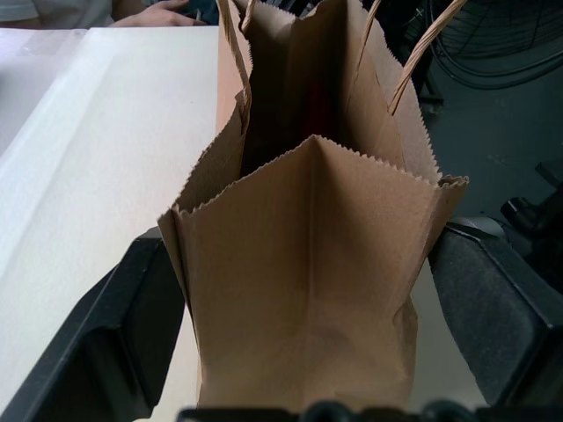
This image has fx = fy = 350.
Operator: Estimate the depth separation of the spot at <93, 188> relative to the spot at <138, 383>. In millimetres, please.
Robot: 227
Operator: Camera-to-spot at <49, 47> range, in millimetres?
Robot: 496
Operator: Of the spot at <142, 124> and the spot at <157, 359>, which has the smaller depth?
Robot: spot at <157, 359>
Operator: need distance the spot at <138, 383> to the spot at <256, 177>
In millimetres, please.
Robot: 47
